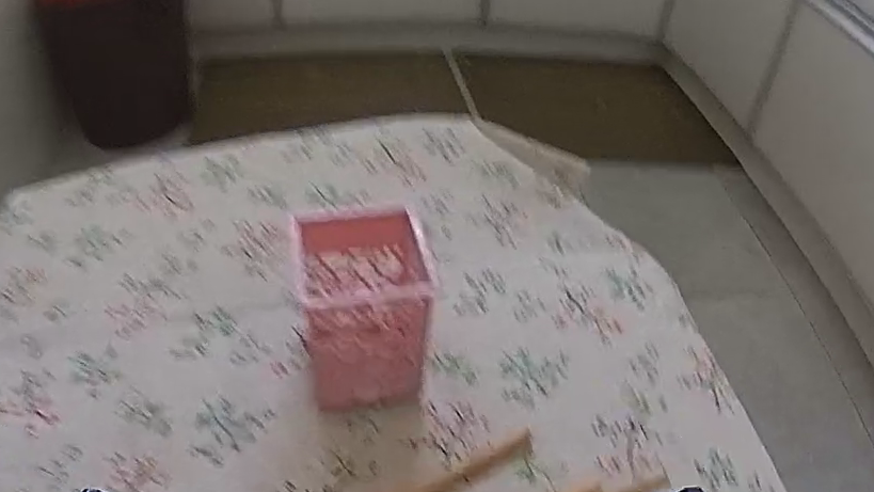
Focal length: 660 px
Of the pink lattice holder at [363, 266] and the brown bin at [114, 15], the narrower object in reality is the pink lattice holder.
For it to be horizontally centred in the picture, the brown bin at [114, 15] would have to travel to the right.
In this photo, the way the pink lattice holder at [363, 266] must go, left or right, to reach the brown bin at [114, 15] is left.
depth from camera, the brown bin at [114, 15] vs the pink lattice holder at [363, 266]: farther
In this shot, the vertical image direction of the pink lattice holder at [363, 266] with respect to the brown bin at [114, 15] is down.
